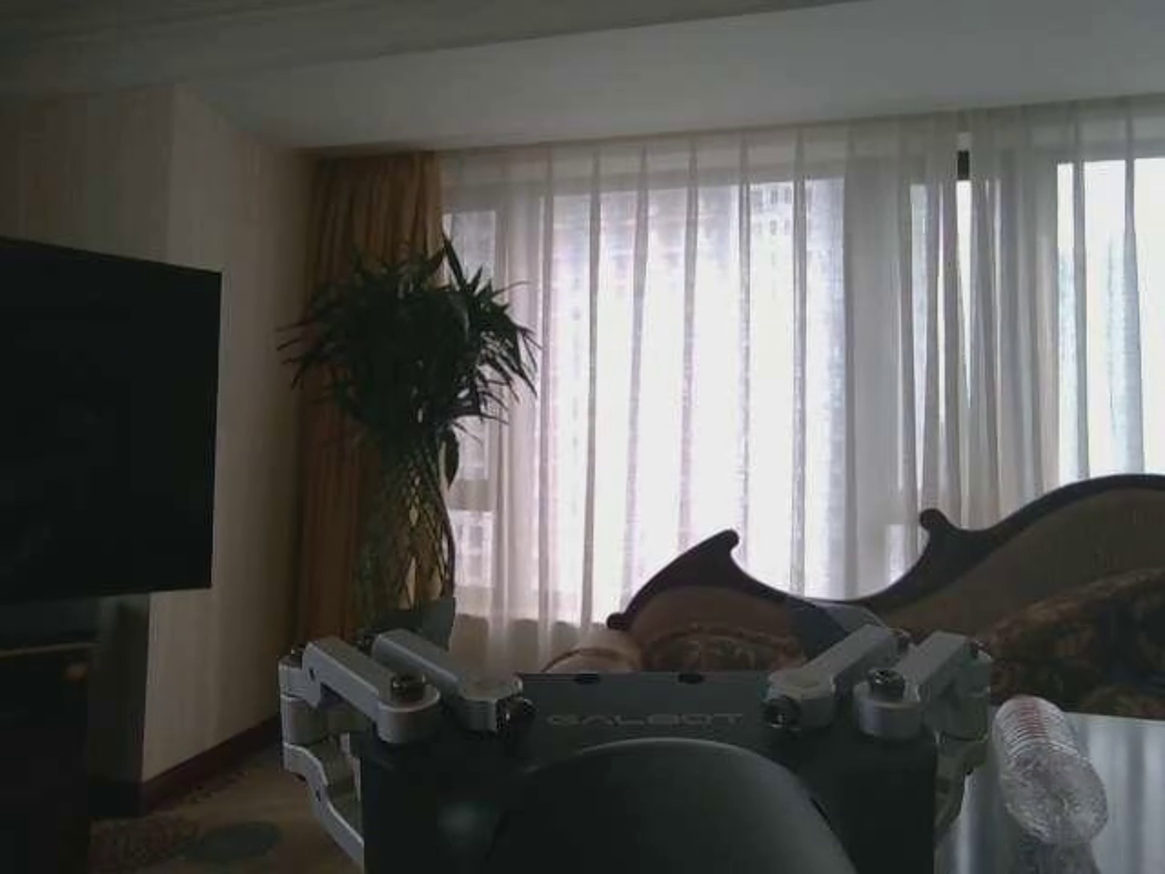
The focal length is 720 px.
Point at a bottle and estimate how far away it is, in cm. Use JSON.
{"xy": [1049, 783], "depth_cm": 49.1}
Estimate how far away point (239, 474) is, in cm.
253.3
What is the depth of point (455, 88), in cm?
223.1
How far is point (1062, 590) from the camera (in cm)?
176.5
